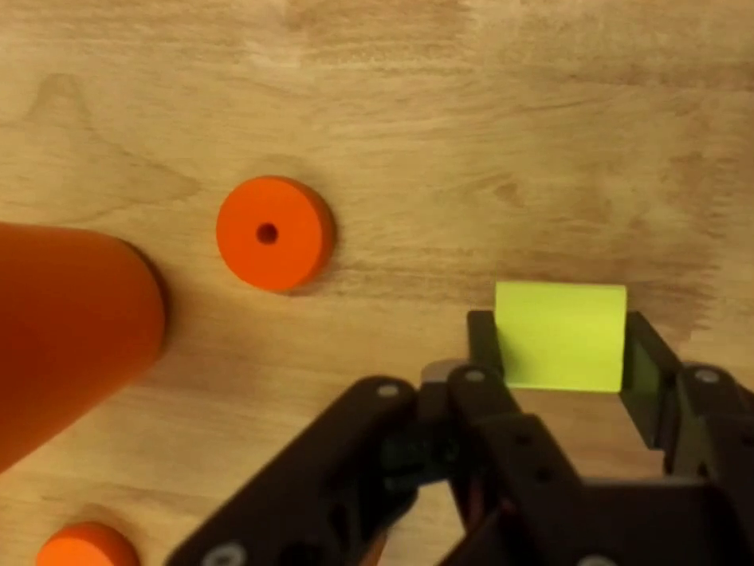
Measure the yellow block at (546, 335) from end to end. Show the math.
Actual span ≈ 3.3 cm
Edges: (498, 334), (624, 339)
Span in pixels = sqrt((624 - 498)^2 + (339 - 334)^2) = 126 px
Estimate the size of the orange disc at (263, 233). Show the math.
Actual span ≈ 3.8 cm
Edges: (216, 233), (334, 233)
Span in pixels = 334 - 216 = 118 px
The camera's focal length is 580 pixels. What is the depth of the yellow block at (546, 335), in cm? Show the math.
Distance = focal length * actual span / span in pixels = 580 * 3.3 / 126 = 15.2 cm
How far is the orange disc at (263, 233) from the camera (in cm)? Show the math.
Distance = focal length * actual span / span in pixels = 580 * 3.8 / 118 = 18.7 cm
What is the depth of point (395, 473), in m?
0.117
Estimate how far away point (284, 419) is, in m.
0.206
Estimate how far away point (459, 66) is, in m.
0.179
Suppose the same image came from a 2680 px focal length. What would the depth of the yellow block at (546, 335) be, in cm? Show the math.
Distance = focal length * actual span / span in pixels = 2680 * 3.3 / 126 = 70.2 cm
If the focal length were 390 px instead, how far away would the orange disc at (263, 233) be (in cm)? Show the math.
Distance = focal length * actual span / span in pixels = 390 * 3.8 / 118 = 12.6 cm
